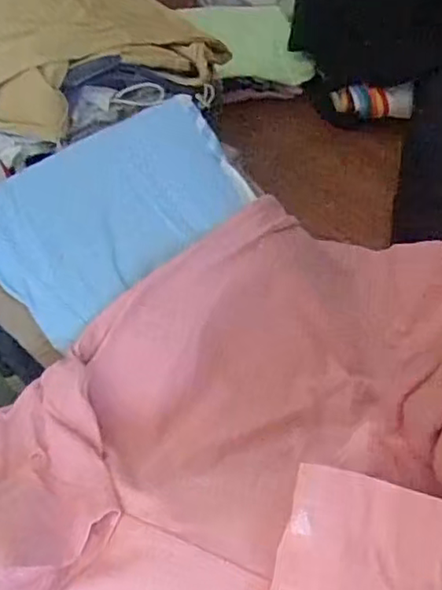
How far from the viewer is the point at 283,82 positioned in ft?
2.88

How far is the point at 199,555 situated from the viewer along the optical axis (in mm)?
340

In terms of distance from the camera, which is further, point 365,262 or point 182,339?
point 365,262

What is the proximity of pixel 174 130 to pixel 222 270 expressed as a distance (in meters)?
0.15

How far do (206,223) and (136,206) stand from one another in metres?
0.06

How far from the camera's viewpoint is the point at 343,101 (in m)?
0.84

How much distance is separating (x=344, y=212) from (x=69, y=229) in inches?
18.09

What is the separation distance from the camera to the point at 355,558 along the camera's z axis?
0.31m

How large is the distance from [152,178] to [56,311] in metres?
0.14

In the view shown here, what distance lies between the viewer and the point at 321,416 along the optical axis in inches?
18.90

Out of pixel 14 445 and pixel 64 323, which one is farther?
pixel 64 323

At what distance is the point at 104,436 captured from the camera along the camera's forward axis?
41.9 centimetres

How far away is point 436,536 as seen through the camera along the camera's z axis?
0.30 metres

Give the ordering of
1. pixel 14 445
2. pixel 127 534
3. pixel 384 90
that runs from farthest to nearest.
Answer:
pixel 384 90, pixel 14 445, pixel 127 534

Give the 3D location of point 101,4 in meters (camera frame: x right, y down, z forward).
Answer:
(-0.124, -0.301, 0.629)

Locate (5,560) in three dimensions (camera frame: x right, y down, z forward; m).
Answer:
(-0.116, 0.142, 0.343)

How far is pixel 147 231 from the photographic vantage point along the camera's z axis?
51.5cm

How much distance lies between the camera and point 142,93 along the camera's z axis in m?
0.60

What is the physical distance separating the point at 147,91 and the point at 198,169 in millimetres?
116

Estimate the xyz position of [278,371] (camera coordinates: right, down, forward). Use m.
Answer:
(0.044, 0.058, 0.482)

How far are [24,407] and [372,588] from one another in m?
0.24

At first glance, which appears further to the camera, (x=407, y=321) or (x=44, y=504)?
(x=407, y=321)

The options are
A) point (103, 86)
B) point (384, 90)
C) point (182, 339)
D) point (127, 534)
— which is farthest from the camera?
point (384, 90)
